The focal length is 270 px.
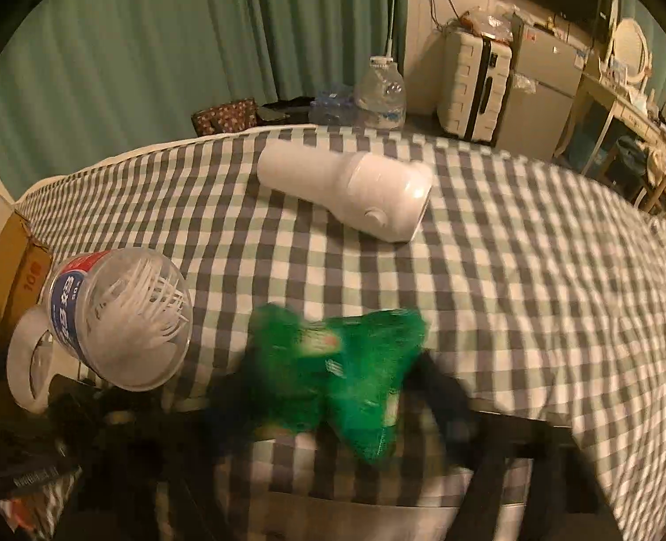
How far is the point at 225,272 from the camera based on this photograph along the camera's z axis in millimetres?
140

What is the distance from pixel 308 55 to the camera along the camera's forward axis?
4.300 ft

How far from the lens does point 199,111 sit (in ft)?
3.442

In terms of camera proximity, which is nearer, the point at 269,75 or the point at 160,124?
the point at 160,124

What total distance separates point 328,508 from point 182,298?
4.42 inches

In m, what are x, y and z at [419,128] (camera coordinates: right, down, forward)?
(0.472, -0.791, 1.314)

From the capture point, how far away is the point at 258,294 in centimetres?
13.2

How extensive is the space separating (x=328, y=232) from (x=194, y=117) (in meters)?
1.316

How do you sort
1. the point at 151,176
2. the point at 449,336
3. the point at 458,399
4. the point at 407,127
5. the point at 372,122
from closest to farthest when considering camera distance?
the point at 458,399, the point at 449,336, the point at 151,176, the point at 372,122, the point at 407,127

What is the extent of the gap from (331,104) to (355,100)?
0.370ft

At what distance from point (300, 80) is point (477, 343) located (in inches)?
75.17

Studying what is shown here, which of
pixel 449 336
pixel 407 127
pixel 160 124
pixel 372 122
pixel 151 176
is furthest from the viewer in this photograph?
pixel 407 127

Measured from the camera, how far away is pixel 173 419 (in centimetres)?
6.1

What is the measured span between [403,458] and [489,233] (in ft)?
0.426

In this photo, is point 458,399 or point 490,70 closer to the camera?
point 458,399

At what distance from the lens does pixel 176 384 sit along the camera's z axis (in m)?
0.109

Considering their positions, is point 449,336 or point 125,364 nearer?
point 125,364

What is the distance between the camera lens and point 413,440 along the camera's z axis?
0.299 ft

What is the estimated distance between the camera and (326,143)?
0.602 feet

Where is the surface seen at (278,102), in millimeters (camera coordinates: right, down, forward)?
(-379, -1156, 1593)

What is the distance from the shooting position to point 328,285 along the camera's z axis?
0.133 m

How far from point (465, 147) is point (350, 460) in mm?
213

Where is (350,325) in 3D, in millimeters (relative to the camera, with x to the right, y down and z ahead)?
(6, 20, 99)
